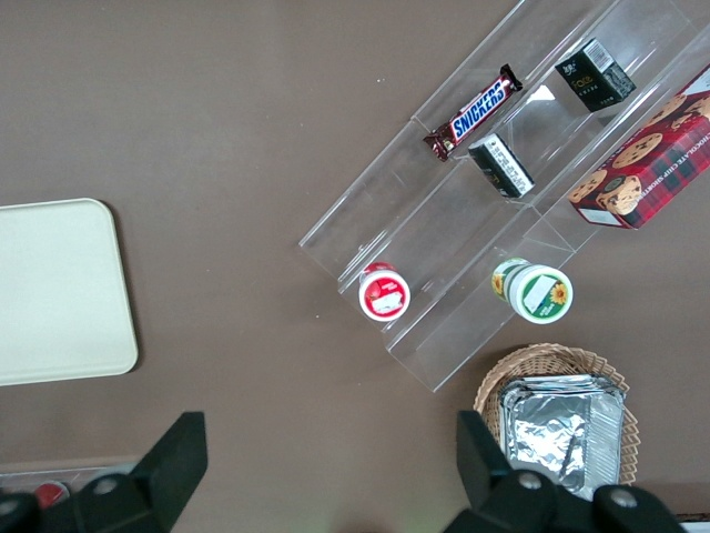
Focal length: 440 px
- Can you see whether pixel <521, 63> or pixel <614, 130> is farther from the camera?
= pixel <521, 63>
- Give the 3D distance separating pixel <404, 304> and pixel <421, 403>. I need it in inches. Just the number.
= 11.4
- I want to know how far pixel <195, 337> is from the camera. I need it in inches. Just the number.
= 25.5
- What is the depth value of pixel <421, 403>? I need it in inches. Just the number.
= 26.3
